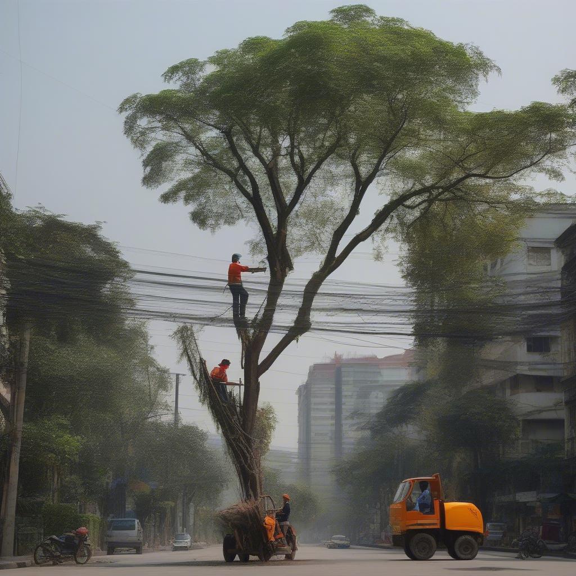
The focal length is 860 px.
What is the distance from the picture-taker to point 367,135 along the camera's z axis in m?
21.3

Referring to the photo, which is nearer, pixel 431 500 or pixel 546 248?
pixel 431 500

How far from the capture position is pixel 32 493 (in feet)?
105

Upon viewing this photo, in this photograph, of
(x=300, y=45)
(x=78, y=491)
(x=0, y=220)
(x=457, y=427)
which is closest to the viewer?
(x=300, y=45)

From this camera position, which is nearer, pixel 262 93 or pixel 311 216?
pixel 262 93

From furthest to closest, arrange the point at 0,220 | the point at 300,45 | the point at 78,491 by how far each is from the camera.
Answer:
the point at 78,491
the point at 0,220
the point at 300,45

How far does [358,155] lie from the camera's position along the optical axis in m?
22.4

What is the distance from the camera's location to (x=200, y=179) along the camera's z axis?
2478 centimetres

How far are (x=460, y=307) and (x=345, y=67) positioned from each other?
8.60 m

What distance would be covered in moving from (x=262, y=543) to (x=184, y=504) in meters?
48.4

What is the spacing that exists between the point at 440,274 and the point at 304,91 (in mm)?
8284

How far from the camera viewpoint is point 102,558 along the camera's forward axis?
32.2 meters

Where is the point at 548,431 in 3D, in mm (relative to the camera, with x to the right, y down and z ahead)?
(17062, 9369, 56188)

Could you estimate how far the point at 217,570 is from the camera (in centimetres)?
1602

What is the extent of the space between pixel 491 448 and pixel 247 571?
41.0 meters

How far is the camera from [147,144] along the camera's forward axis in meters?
23.5

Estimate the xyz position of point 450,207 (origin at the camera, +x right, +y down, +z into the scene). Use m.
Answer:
(4.54, -2.23, 23.92)

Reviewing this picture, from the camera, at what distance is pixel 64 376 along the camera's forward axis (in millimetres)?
31906

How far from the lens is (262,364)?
21.4 metres

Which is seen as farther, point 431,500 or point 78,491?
point 78,491

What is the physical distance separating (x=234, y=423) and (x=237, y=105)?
300 inches

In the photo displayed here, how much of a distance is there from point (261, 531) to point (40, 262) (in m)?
7.92

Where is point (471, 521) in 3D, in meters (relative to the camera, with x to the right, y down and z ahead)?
(4.37, 5.58, 20.50)
